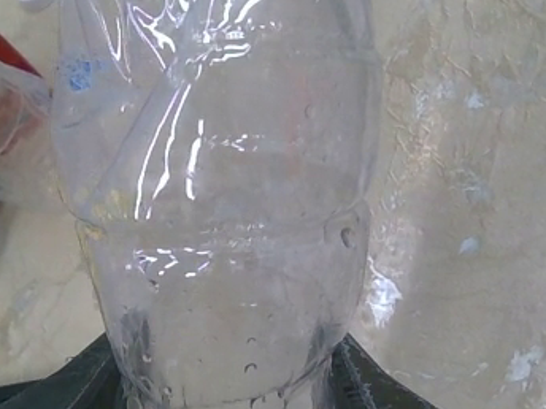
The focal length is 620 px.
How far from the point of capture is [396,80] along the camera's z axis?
33.6 cm

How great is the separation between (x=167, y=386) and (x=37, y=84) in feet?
1.114

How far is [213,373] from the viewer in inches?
3.45

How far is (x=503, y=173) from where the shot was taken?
0.303m

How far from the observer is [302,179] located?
0.086m

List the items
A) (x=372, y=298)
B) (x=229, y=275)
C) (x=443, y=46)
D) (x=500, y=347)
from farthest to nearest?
(x=443, y=46) → (x=372, y=298) → (x=500, y=347) → (x=229, y=275)

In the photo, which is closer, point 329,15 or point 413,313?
point 329,15

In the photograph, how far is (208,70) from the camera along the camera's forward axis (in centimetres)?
8.3

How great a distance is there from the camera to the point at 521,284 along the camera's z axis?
0.931 ft

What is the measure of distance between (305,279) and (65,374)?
47mm

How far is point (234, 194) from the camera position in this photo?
0.082 m

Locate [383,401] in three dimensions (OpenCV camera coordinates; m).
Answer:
(0.017, 0.030, 0.092)

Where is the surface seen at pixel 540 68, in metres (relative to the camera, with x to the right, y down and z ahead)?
(0.134, -0.068, 0.314)

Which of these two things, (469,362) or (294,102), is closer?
(294,102)

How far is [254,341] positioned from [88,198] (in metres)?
0.031

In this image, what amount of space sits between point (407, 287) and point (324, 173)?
0.223 metres

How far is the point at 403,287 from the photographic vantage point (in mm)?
300

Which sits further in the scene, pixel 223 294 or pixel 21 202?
pixel 21 202

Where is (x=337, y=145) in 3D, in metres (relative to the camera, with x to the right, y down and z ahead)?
(0.009, -0.008, 0.090)

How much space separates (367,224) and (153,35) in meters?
0.234

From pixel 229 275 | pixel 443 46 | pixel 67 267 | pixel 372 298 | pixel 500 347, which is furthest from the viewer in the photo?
pixel 67 267

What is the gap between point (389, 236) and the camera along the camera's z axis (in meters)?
0.310
